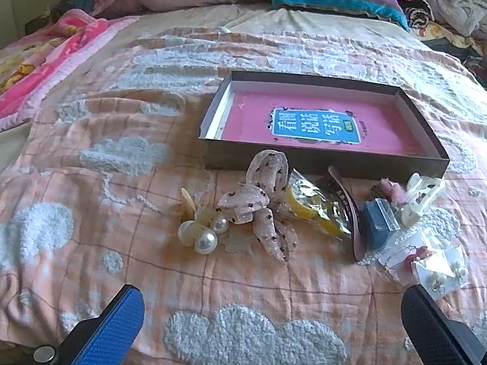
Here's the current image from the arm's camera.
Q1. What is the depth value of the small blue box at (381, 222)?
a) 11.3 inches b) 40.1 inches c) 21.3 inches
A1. a

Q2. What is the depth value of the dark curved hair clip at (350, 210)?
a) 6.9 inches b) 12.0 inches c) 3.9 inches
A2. b

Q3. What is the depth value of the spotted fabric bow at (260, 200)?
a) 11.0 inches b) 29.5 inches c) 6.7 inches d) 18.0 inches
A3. a

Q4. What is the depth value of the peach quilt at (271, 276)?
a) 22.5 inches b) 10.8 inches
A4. b

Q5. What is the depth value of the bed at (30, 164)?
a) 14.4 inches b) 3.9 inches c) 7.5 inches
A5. a

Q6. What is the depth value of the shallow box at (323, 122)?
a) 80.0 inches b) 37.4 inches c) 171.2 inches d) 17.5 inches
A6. d

